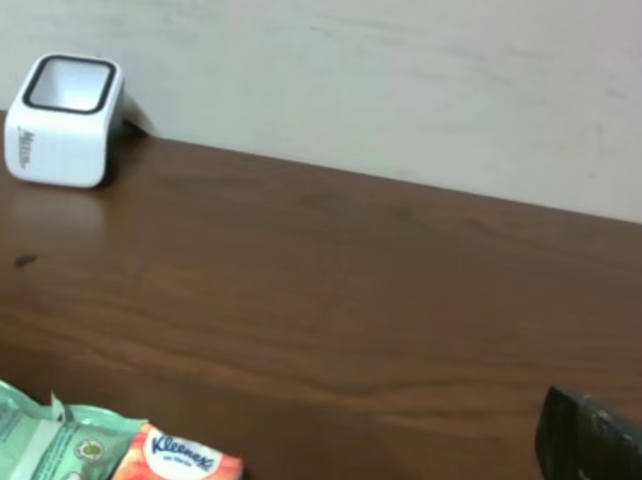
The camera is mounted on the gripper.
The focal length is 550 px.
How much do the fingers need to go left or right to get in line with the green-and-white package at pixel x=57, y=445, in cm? Roughly 8.3 centimetres to the left.
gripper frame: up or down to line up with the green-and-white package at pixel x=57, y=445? Move down.
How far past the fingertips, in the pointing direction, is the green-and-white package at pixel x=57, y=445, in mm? 104 millimetres from the fingertips.
